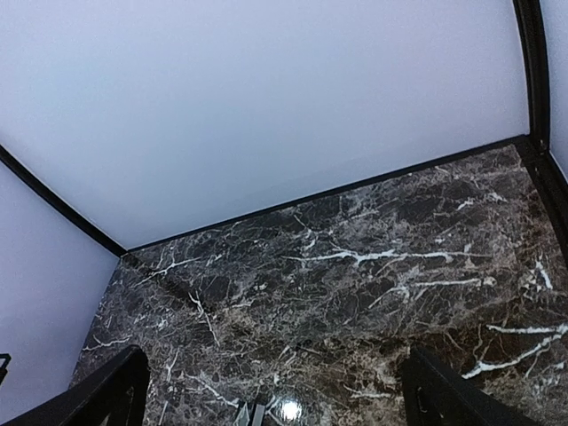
**Question:** Where along the depth axis is the spot at pixel (x=431, y=45), counting from the camera?
**Answer:** 33.7 cm

**Question:** How far is the spot at pixel (x=411, y=54) from where the picture was taken?
**Answer:** 35.5 cm

**Question:** Distance, the spot at pixel (x=411, y=54) to the spot at pixel (x=374, y=221)?
**Answer:** 25.6 cm

**Question:** the depth at the spot at pixel (x=183, y=188)?
**Answer:** 66.8 cm

**Question:** What's the distance from my viewpoint to the spot at pixel (x=374, y=221)?
**Answer:** 45.5 cm

**Question:** If you stretched a string from the spot at pixel (x=303, y=360) straight to the spot at pixel (x=223, y=254), how long would it be?
**Answer:** 31.0 cm

**Question:** Could you estimate how far the spot at pixel (x=223, y=254) is from the camera?
**Answer:** 62.2 cm

